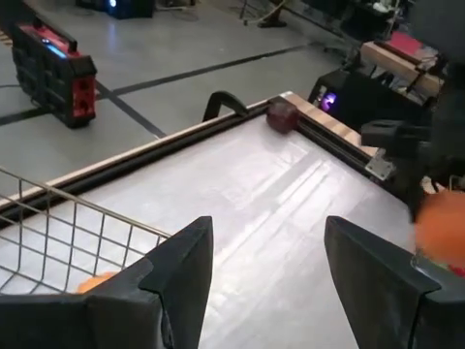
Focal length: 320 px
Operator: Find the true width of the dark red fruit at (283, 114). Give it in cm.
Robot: 7 centimeters
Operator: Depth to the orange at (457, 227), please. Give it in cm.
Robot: 29 centimeters
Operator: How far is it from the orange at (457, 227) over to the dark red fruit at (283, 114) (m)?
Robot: 0.49 meters
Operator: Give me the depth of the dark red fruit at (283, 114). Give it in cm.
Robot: 73 centimeters
